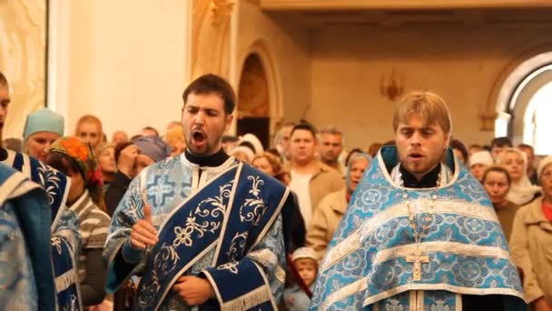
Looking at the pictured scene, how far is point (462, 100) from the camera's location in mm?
21672

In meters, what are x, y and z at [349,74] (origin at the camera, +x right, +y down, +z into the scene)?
(1.54, -1.69, 22.31)

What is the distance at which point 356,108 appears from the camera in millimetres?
22297

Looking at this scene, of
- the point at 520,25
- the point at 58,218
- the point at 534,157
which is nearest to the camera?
the point at 58,218

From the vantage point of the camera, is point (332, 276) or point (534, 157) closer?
point (332, 276)

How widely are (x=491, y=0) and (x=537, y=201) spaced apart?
11.8 meters

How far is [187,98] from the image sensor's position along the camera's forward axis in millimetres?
4074

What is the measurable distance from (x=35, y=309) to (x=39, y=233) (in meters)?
0.20

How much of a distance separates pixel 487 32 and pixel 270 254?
18126mm

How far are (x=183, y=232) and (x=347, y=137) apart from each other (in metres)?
18.4

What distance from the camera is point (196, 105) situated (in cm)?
402

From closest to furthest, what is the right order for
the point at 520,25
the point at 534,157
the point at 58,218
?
1. the point at 58,218
2. the point at 534,157
3. the point at 520,25

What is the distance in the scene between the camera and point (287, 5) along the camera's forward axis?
1872cm

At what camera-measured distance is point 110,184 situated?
6.76 m

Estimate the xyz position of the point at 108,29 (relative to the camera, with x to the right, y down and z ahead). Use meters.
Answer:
(-2.16, -1.62, 13.79)

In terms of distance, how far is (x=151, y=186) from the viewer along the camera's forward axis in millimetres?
4062

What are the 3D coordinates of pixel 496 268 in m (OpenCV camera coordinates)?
(0.81, 0.41, 3.93)

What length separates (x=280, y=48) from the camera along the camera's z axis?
20047 millimetres

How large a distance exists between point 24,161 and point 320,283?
123 centimetres

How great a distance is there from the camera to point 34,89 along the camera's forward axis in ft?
39.9

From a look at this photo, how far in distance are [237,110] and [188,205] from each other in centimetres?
1470

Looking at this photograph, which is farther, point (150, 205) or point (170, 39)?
point (170, 39)
